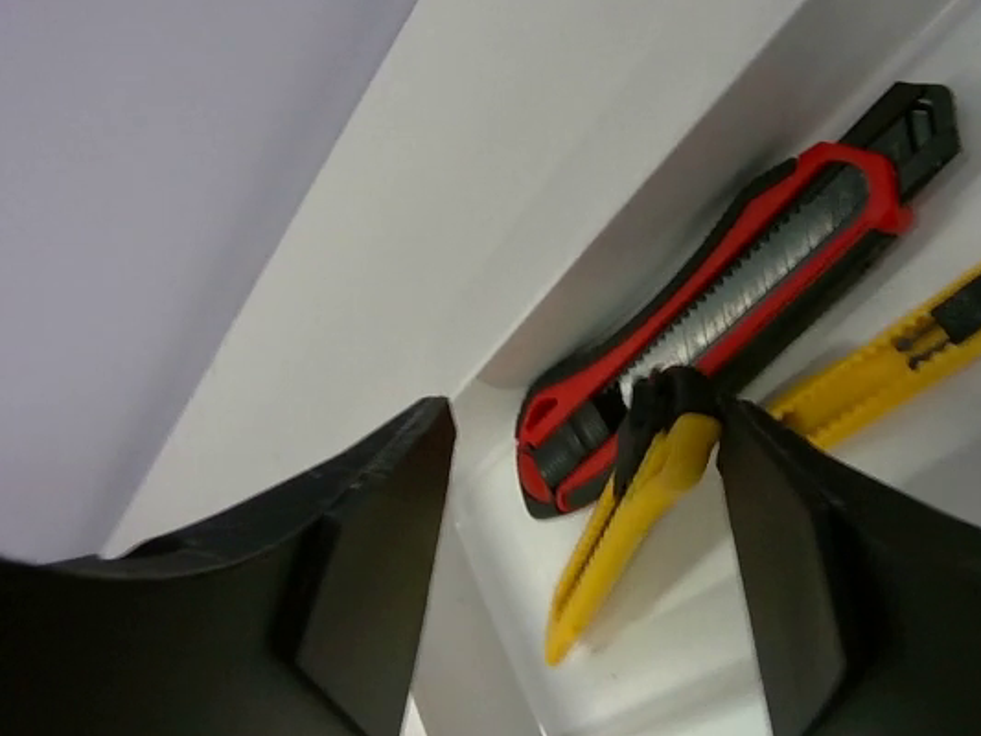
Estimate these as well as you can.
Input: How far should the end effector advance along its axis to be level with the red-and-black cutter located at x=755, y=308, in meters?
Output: 0.029 meters more.
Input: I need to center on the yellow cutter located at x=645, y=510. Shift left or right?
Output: Right, as far as I can tell.
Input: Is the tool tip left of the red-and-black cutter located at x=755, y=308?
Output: yes
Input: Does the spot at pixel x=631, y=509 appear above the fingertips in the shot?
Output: No.
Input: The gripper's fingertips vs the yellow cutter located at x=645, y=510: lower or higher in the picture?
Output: In the picture, the gripper's fingertips appear higher than the yellow cutter located at x=645, y=510.
